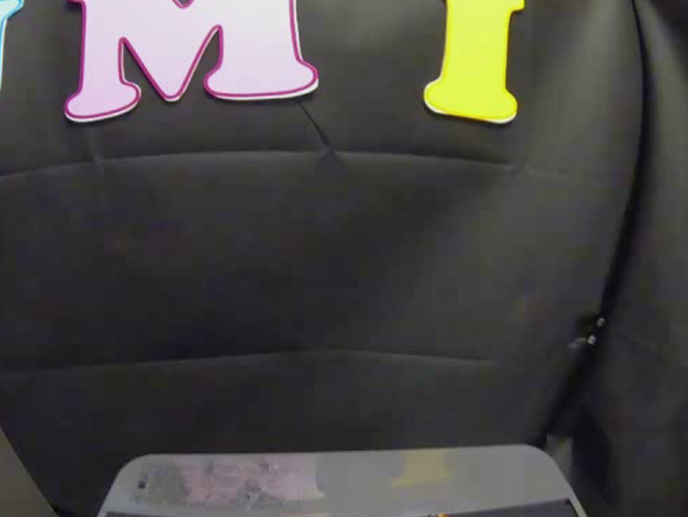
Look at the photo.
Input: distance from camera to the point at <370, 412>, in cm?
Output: ~75.3 cm
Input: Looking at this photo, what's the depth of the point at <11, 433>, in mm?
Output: ~639 mm
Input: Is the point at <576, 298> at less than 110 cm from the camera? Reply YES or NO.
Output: YES
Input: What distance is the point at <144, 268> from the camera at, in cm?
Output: ~61.4 cm
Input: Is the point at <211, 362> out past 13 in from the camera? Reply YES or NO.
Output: YES
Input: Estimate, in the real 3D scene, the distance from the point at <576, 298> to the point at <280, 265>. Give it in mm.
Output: ~523 mm
